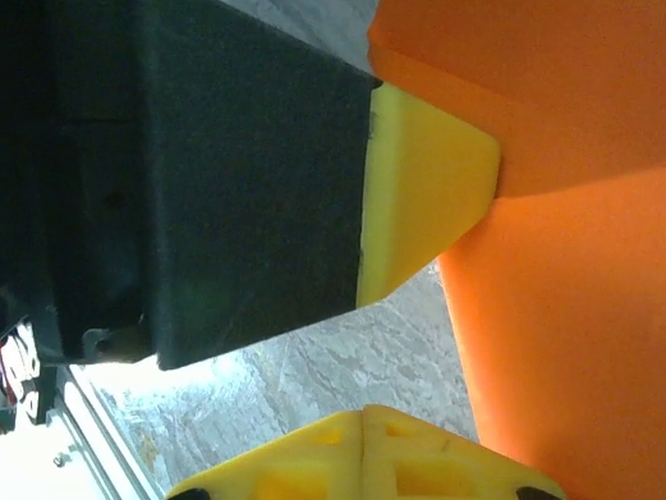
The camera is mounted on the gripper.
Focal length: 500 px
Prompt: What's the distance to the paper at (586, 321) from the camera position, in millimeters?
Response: Depth: 91 mm.

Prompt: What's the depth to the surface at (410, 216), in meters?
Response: It's 0.079 m away.

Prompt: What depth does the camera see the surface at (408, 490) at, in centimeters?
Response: Roughly 7.2 cm.

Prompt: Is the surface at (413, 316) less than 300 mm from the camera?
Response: Yes

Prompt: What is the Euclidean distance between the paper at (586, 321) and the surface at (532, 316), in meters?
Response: Around 0.010 m, point to point.

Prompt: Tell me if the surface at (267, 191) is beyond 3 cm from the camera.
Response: Yes

